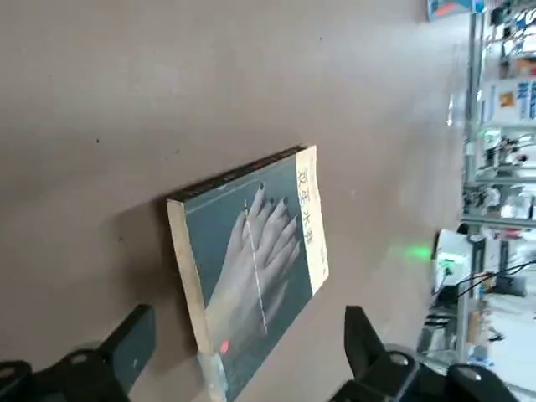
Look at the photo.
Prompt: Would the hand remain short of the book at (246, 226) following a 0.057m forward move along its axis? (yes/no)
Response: Yes

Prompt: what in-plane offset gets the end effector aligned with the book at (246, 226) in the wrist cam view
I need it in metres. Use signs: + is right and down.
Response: (-0.011, -0.022)

